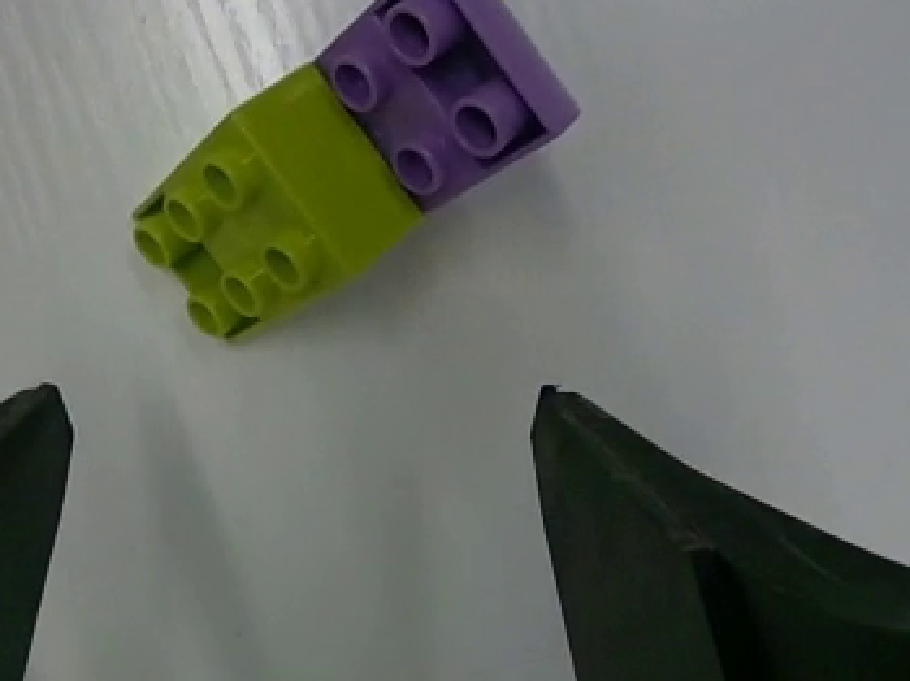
Prompt: If the image were flipped so that left becomes right, which side of the purple lego located at (435, 71) would the lime green lego located at (287, 204) be on, left or right?
Response: right

Prompt: If the right half of the photo were blacked out, could you still see the lime green lego located at (287, 204)?
Response: yes

